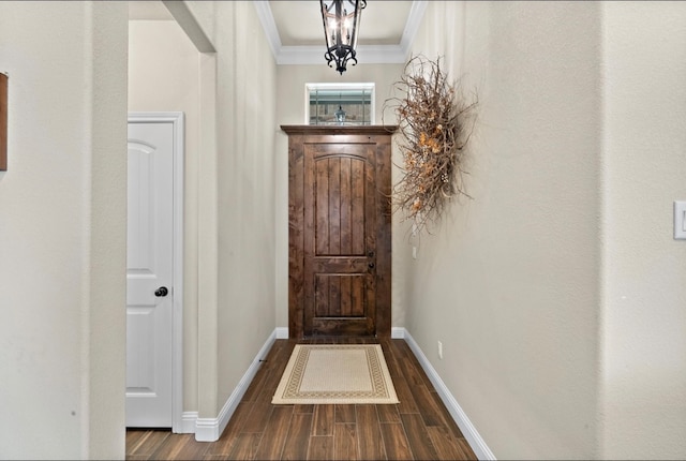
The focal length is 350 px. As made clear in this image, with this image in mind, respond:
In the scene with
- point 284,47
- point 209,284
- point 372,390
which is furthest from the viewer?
point 284,47

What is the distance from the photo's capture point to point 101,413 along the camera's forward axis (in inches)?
41.8

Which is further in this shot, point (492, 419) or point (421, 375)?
point (421, 375)

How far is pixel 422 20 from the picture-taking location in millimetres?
3330

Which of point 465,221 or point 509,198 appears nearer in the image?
point 509,198

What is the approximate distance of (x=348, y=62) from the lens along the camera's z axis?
4.16 meters

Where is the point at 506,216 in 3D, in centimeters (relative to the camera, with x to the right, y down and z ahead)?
(77, -7, 167)

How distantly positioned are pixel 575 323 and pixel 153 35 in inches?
110

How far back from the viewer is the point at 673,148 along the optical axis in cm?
110

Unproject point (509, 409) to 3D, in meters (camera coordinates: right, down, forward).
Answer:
(0.76, 0.82, 1.61)

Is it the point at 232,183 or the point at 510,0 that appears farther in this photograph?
the point at 232,183

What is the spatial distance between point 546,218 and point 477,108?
0.92 m

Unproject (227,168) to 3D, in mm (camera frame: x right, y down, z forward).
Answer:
(-787, -421, 2412)

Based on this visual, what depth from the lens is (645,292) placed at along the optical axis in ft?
3.61

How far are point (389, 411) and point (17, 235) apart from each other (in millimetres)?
2319

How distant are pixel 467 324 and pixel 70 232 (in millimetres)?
1998

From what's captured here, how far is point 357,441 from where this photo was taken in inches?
84.7

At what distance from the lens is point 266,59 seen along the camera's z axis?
3654 mm

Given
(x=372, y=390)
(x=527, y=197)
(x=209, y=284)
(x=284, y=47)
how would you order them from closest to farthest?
(x=527, y=197)
(x=209, y=284)
(x=372, y=390)
(x=284, y=47)

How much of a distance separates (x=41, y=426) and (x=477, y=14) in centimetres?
263

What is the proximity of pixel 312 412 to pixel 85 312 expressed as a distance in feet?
6.16

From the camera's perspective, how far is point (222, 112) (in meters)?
2.29

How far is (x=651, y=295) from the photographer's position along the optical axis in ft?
3.62
